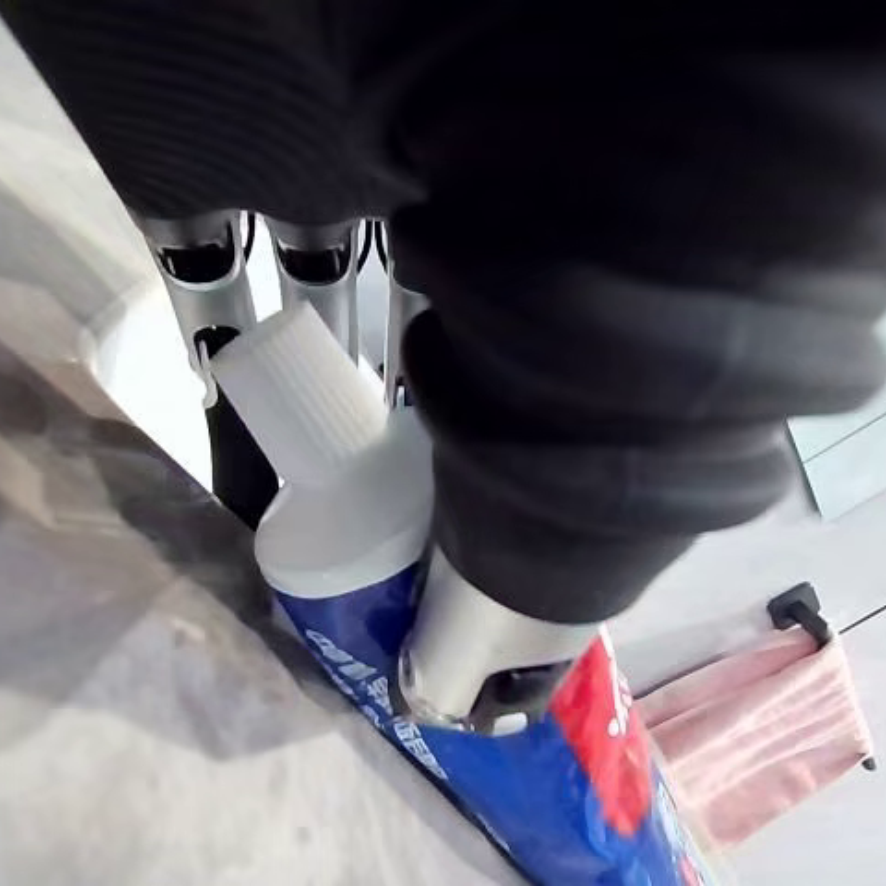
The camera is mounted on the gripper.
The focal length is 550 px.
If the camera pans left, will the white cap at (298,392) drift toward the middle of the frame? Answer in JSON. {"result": "yes"}
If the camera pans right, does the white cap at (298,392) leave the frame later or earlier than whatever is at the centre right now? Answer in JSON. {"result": "earlier"}
